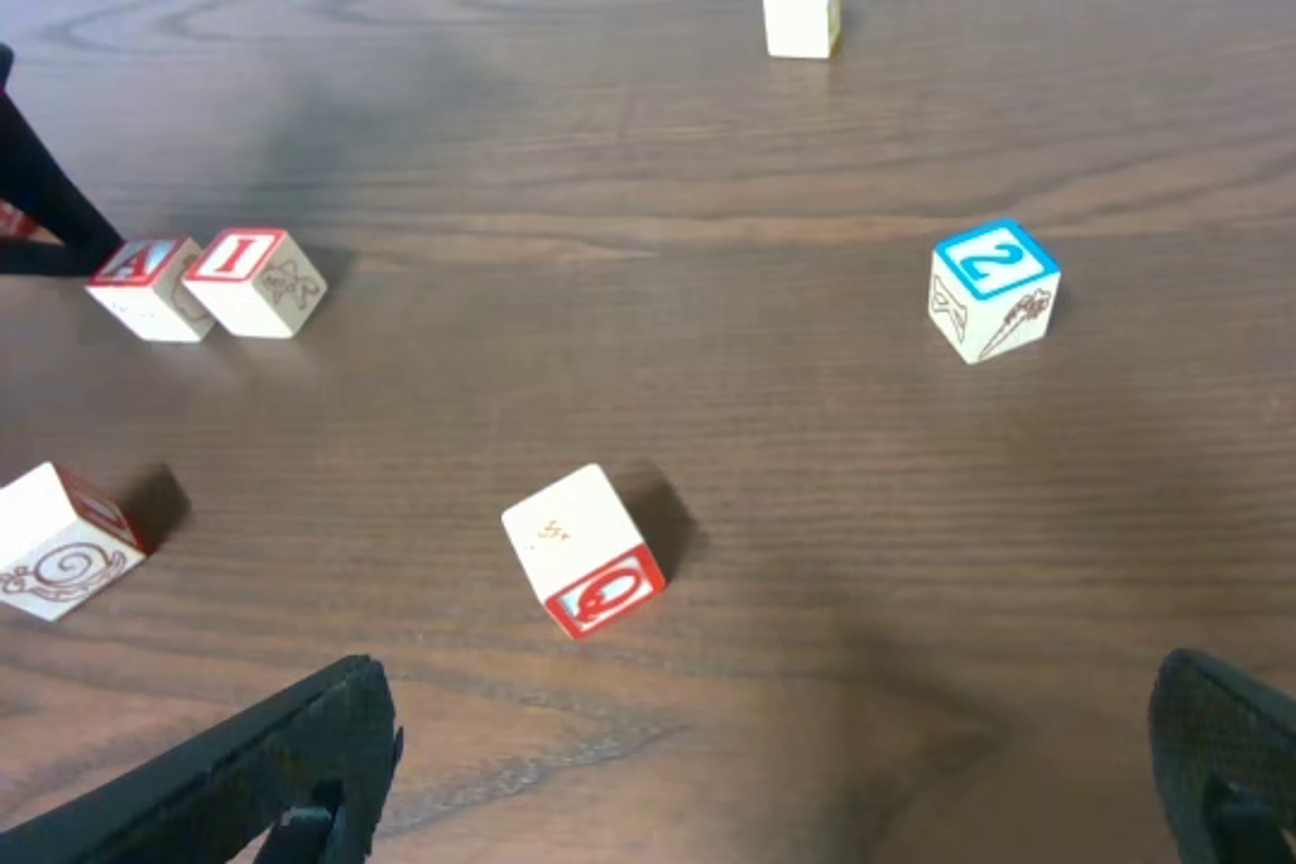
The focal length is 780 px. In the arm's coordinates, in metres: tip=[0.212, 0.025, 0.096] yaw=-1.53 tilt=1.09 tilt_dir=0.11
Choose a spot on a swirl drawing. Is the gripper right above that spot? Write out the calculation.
Swirl drawing: at (78, 567)
Where the gripper would land: (821, 860)
Error right in the image ≈ -0.220 m
Error up in the image ≈ 0.078 m
Image right, in the arm's axes = (cos(yaw), sin(yaw)) = (cos(-1.53), sin(-1.53)) = (0.041, -0.999)
Image up, in the arm's axes = (-sin(yaw), cos(yaw)) = (0.999, 0.041)
Move = error right · image right + error up · image up = -0.220 · (0.041, -0.999) + 0.078 · (0.999, 0.041) = (0.069, 0.223) m
New position = tip + move = (0.212, 0.025) + (0.069, 0.223) = (0.281, 0.248) m
Length of the move = √(0.069² + 0.223²) = 0.233 m
Lined up (within 0.02 m)? 0.233 ≥ 0.02, so no
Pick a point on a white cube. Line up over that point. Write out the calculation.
White cube: at (994, 279)
Where the gripper would land: (821, 860)
Error right in the image ≈ 0.062 m
Error up in the image ≈ 0.152 m
Image right, in the arm's axes = (cos(yaw), sin(yaw)) = (cos(-1.53), sin(-1.53)) = (0.041, -0.999)
Image up, in the arm's axes = (-sin(yaw), cos(yaw)) = (0.999, 0.041)
Move = error right · image right + error up · image up = 0.062 · (0.041, -0.999) + 0.152 · (0.999, 0.041) = (0.154, -0.056) m
New position = tip + move = (0.212, 0.025) + (0.154, -0.056) = (0.366, -0.031) m
Length of the move = √(0.154² + (-0.056)²) = 0.164 m
Lined up to begin with (within 0.02 m)? 0.164 ≥ 0.02, so no
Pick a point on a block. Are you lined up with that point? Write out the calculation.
Block: at (584, 553)
Where the gripper would land: (821, 860)
Error right in the image ≈ -0.057 m
Error up in the image ≈ 0.068 m
Image right, in the arm's axes = (cos(yaw), sin(yaw)) = (cos(-1.53), sin(-1.53)) = (0.041, -0.999)
Image up, in the arm's axes = (-sin(yaw), cos(yaw)) = (0.999, 0.041)
Move = error right · image right + error up · image up = -0.057 · (0.041, -0.999) + 0.068 · (0.999, 0.041) = (0.066, 0.060) m
New position = tip + move = (0.212, 0.025) + (0.066, 0.060) = (0.278, 0.085) m
Length of the move = √(0.066² + 0.060²) = 0.089 m
Lined up (within 0.02 m)? 0.089 ≥ 0.02, so no
